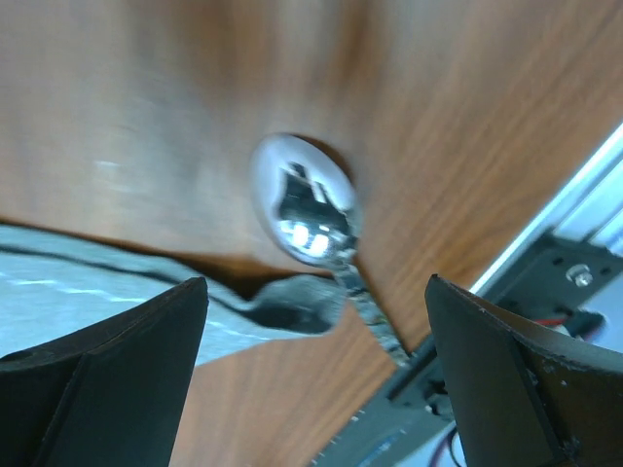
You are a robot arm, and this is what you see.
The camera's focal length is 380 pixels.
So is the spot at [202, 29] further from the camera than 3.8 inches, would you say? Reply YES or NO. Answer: YES
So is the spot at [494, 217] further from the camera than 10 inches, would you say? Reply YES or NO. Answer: NO
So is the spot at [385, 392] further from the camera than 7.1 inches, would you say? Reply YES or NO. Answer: YES
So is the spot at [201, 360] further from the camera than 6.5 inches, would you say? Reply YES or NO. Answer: YES
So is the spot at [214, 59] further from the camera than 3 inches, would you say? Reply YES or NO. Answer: YES
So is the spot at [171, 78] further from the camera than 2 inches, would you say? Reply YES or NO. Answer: YES
